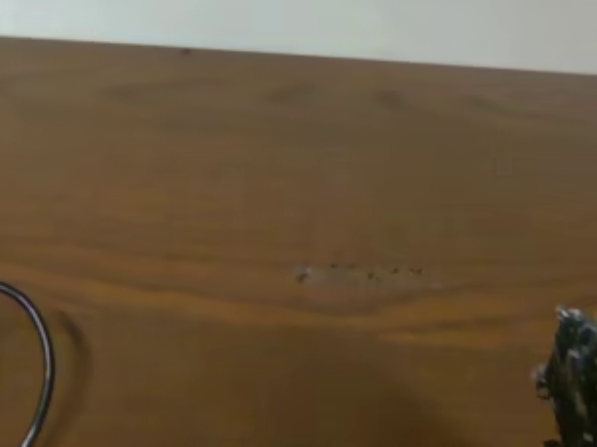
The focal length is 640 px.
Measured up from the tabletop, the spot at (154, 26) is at 2.1 cm.
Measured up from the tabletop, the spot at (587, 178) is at 0.0 cm.
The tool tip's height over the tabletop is 16.1 cm.
